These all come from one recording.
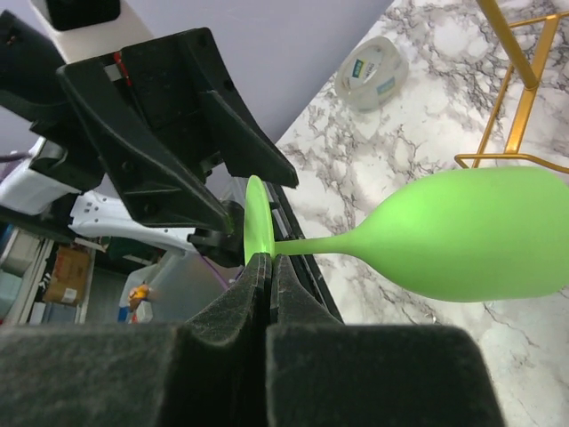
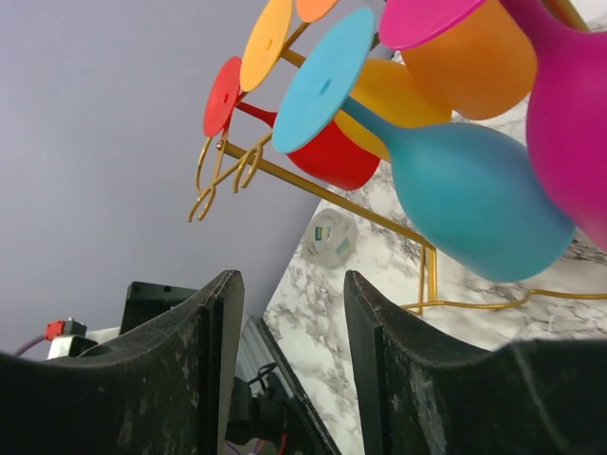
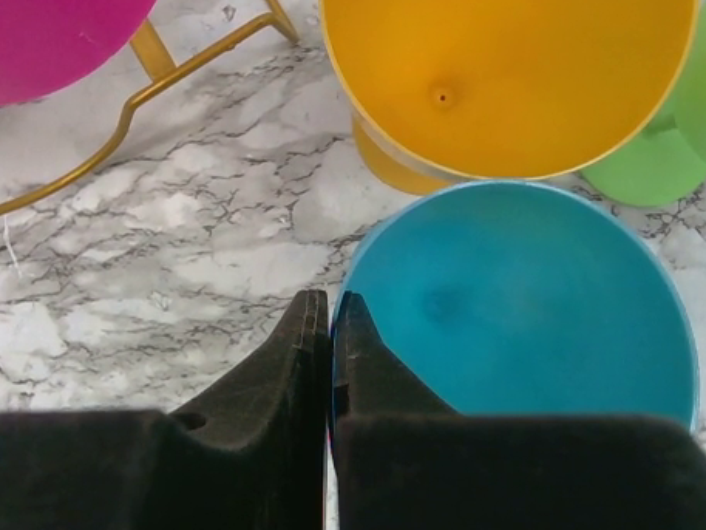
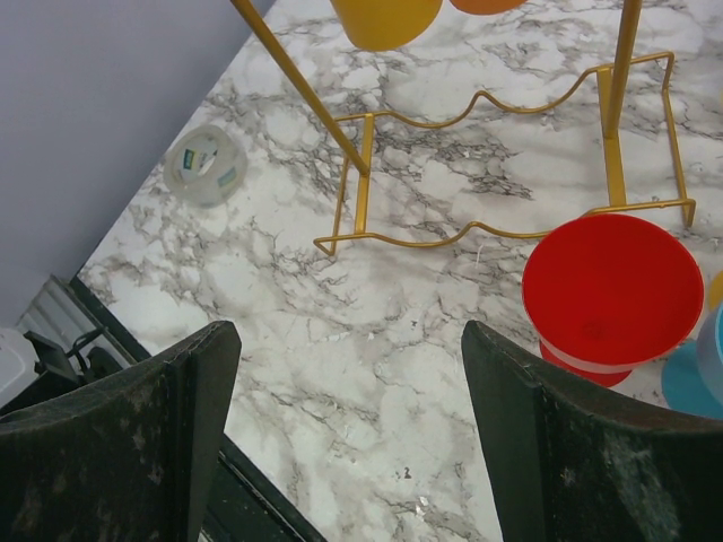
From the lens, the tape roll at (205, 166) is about 61.5 cm away.
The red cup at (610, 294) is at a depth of 28.0 cm.
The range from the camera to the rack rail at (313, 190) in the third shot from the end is 36.0 cm.
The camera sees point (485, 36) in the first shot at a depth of 44.2 cm.
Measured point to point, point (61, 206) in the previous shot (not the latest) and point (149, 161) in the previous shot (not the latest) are 5.0 cm apart.
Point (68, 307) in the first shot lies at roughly 214.8 cm from the camera.
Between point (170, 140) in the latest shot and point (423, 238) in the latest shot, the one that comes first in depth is point (423, 238) in the latest shot.
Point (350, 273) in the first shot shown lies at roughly 46.2 cm from the camera.
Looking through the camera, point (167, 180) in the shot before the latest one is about 29.8 cm away.
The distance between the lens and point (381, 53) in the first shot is 53.0 cm.
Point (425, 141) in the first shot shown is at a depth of 45.1 cm.
